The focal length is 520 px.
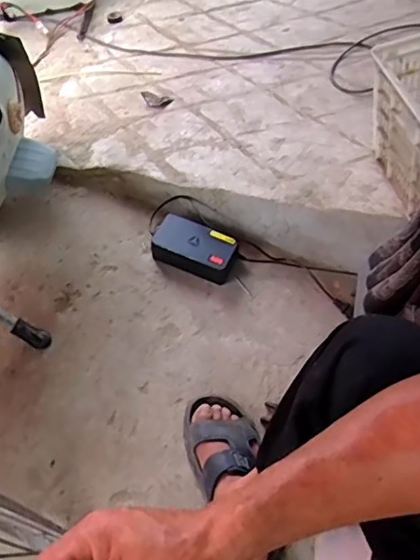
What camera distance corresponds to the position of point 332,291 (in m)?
1.039

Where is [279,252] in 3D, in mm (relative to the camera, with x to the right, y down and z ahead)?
(147, -60, 1102)

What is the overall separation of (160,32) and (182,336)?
944 millimetres

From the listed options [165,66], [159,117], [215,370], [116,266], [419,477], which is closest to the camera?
[419,477]

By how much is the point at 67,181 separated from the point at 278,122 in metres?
0.493

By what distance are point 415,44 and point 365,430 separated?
2.536ft

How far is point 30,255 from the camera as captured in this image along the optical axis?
1.051 meters

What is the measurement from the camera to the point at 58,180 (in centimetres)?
116.2

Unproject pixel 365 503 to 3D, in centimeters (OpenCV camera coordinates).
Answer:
(10.7, 15.3, 36.9)

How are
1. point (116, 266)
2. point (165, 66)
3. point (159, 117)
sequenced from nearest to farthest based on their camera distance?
point (116, 266), point (159, 117), point (165, 66)

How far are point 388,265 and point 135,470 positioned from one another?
0.510 m

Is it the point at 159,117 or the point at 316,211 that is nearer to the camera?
the point at 316,211

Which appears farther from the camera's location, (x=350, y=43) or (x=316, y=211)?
(x=350, y=43)

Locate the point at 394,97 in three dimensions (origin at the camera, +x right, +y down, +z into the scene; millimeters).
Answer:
(294, -293, 817)

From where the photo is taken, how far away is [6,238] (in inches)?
42.50

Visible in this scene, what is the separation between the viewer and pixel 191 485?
32.93 inches

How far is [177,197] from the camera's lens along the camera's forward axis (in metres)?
1.096

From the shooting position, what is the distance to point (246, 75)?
124.6 centimetres

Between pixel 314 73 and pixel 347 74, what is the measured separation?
0.091 m

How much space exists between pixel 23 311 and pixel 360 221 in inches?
26.04

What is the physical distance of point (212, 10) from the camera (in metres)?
1.474

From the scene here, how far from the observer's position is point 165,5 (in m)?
1.509
